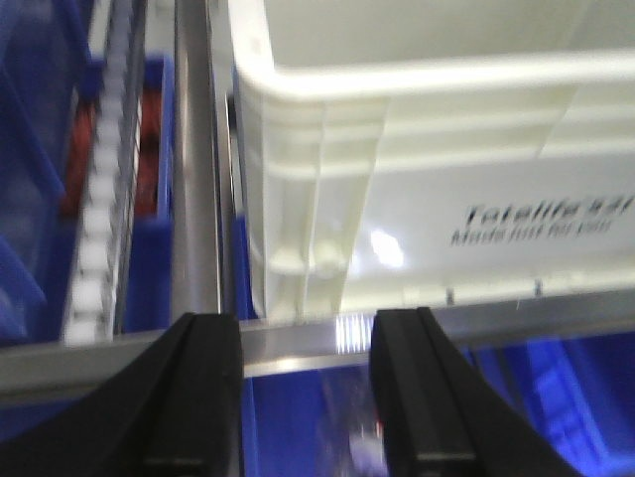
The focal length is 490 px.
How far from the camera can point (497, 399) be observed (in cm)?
8.2

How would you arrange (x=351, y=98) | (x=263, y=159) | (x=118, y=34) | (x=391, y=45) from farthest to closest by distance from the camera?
(x=118, y=34)
(x=391, y=45)
(x=263, y=159)
(x=351, y=98)

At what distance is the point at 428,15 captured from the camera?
479mm

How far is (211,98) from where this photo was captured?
47.1cm

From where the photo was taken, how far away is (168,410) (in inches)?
3.16

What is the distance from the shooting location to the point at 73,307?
371 millimetres

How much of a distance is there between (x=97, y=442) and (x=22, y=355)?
0.314 m

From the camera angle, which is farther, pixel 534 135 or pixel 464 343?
pixel 464 343

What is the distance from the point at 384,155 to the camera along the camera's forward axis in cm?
23.0

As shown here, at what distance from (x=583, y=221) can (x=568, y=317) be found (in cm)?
11.9

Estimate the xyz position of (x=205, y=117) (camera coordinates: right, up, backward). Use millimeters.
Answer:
(-92, 90, -451)

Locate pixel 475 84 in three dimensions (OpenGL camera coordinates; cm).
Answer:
(6.9, 5.3, -19.9)

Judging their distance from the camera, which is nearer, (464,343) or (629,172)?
(629,172)

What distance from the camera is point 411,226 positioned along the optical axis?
28.9cm

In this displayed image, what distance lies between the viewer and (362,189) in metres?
0.250

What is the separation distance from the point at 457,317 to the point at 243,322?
16.0 cm

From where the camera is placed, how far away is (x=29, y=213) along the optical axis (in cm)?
35.9

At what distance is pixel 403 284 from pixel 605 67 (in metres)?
0.196

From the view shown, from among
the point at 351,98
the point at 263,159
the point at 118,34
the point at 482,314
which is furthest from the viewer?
the point at 118,34

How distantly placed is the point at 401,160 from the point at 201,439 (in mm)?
184

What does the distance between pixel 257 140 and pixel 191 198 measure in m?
0.192

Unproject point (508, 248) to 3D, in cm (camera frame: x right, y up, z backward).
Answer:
(13.4, -2.2, -32.7)

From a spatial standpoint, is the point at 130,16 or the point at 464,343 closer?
the point at 464,343
